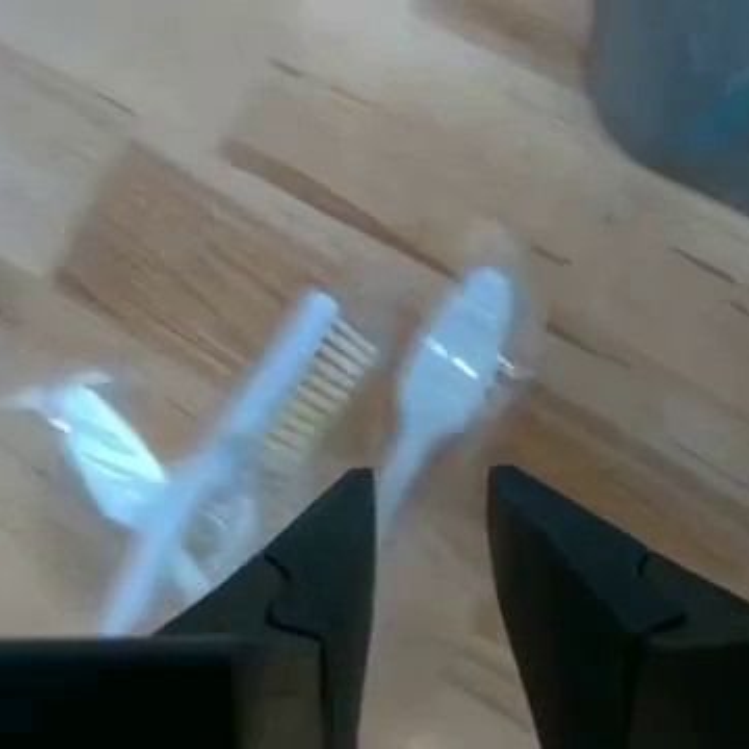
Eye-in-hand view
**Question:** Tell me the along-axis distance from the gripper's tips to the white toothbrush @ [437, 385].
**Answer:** ~3.2 centimeters.

